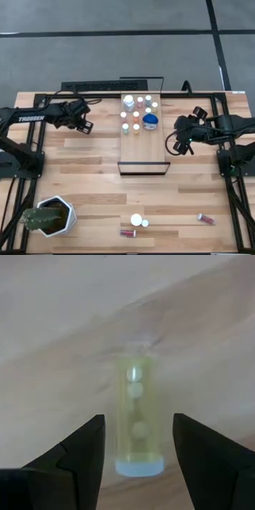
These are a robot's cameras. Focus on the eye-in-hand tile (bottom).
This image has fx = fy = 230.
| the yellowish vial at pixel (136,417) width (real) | 2.4 cm |
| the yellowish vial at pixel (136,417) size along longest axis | 7.2 cm |
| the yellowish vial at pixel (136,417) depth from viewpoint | 13.9 cm |
